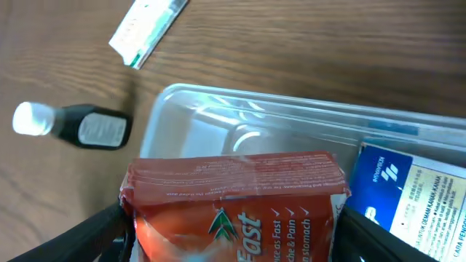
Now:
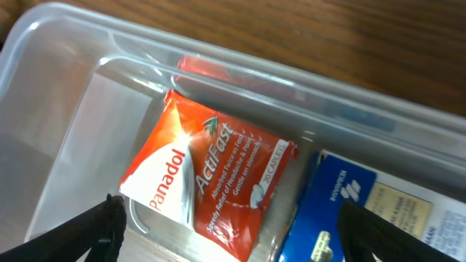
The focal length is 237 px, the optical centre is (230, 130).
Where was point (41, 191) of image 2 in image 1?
hidden
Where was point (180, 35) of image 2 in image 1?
[241, 80]
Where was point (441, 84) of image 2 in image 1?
out of view
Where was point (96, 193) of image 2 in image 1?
hidden
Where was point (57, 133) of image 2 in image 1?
hidden
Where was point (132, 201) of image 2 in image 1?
hidden
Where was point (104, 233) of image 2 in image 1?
on the gripper
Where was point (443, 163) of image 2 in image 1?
out of view
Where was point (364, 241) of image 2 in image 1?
on the gripper
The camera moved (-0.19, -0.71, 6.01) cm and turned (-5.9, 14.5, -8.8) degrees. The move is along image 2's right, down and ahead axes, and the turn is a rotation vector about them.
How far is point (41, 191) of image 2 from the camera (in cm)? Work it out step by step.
Same point in image 1: hidden, so can't triangulate
Depth ~ 20.1 cm
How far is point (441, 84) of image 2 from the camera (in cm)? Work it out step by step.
Same point in image 1: out of view, so can't triangulate
Depth ~ 14.7 cm
